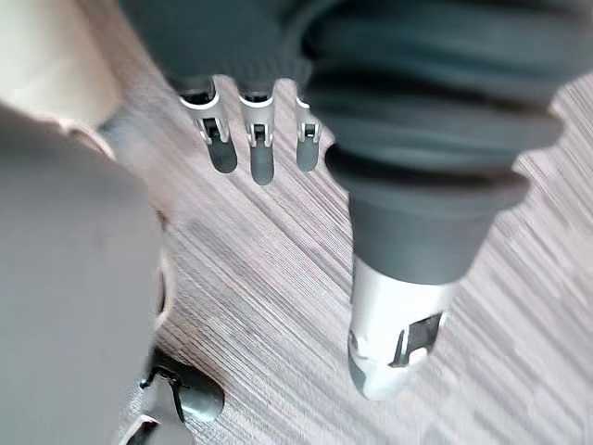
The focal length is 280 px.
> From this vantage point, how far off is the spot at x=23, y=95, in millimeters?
Roughly 310 millimeters.
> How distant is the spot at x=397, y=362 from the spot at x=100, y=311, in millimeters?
Roughly 133 millimeters.
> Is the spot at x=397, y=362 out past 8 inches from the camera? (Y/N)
N.
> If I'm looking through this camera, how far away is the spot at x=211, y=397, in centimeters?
Roughly 51.5 centimeters.
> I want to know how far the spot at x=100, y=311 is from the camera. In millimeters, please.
Roughly 99 millimeters.
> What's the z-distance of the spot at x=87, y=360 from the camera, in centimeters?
Roughly 9.5 centimeters.
